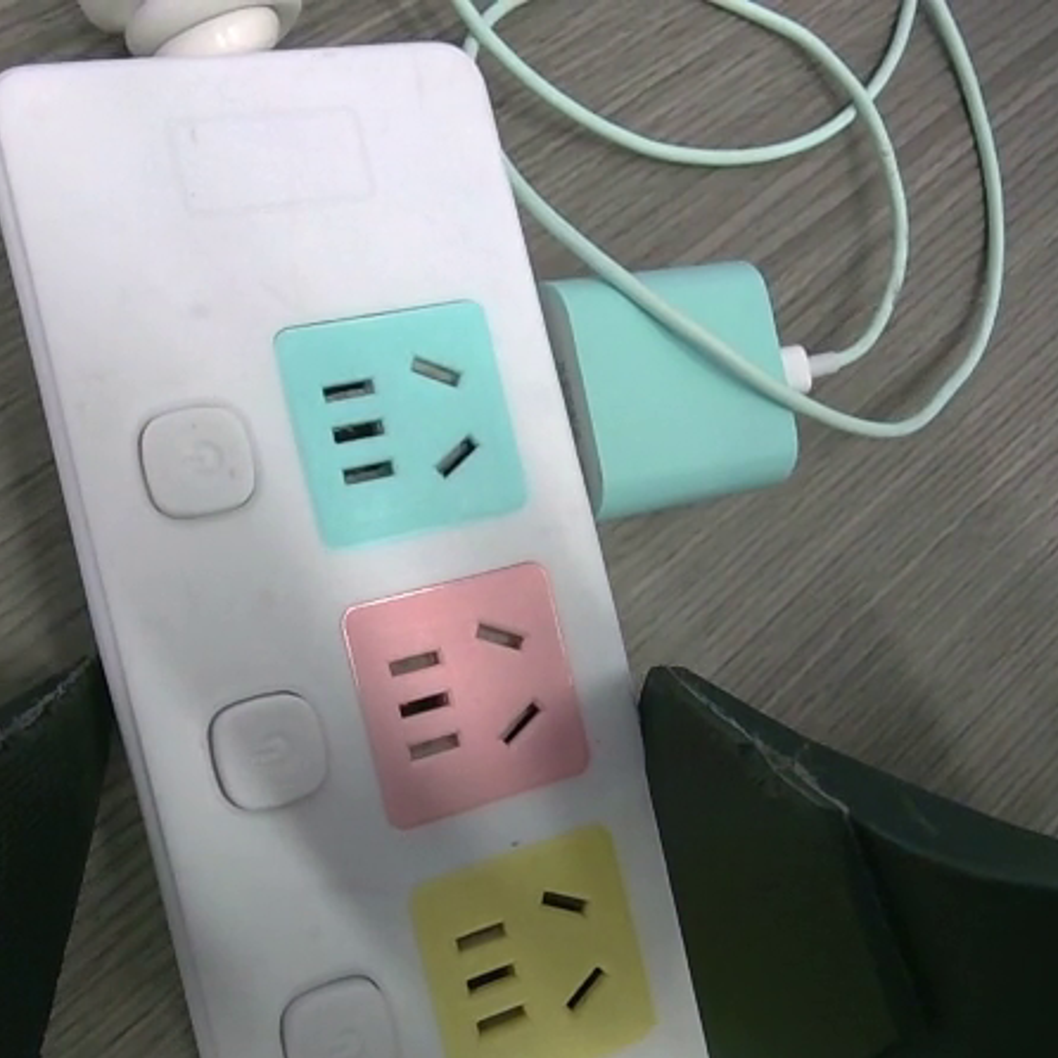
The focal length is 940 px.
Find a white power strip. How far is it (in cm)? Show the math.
Location: (119, 357)
Opposite edges: (104, 666), (598, 548)
Apparent size = √((598 - 104)² + (666 - 548)²) = 508 px
Real size ≈ 7.5 cm
Distance from the camera = focal length × real size / apparent size = 940 × 7.5 / 508 = 13.9 cm
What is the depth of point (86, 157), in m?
0.13
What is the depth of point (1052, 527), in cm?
21.7
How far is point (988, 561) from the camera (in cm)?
21.0
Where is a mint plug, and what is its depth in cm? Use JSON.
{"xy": [670, 392], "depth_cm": 15.5}
